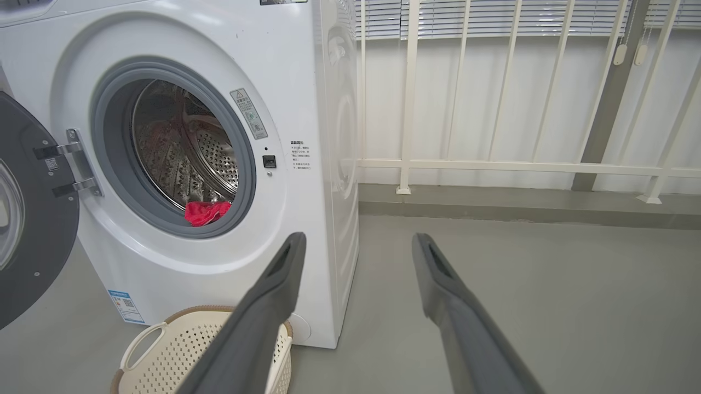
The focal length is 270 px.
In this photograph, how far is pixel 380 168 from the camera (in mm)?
1373

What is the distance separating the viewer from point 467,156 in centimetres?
128.4

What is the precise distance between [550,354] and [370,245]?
60.4 cm

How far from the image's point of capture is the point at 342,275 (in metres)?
0.65

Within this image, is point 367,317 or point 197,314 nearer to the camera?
point 197,314

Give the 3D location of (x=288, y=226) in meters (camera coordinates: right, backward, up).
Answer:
(-0.108, -0.491, -0.055)

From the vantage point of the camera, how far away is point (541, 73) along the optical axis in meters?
1.12

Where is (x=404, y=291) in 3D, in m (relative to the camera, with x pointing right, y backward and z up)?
(0.171, -0.797, -0.283)

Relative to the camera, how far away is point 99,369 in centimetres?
60.1

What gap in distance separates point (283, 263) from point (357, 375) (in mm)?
611

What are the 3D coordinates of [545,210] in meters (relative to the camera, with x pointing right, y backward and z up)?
(0.840, -1.115, -0.060)

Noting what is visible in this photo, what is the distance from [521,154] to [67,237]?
5.232 ft

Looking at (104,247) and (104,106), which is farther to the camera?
(104,247)

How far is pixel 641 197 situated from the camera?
1.14 metres

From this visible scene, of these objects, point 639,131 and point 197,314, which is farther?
point 639,131

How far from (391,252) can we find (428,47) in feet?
2.89

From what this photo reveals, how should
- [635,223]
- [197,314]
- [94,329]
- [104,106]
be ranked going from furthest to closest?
1. [635,223]
2. [94,329]
3. [197,314]
4. [104,106]

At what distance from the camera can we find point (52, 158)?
472mm

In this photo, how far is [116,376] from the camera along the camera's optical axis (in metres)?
0.44

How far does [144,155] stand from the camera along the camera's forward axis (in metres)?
0.61

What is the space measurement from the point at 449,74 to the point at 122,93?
1.15 m

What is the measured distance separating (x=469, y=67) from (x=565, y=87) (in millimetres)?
429

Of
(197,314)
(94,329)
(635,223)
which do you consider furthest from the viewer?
(635,223)
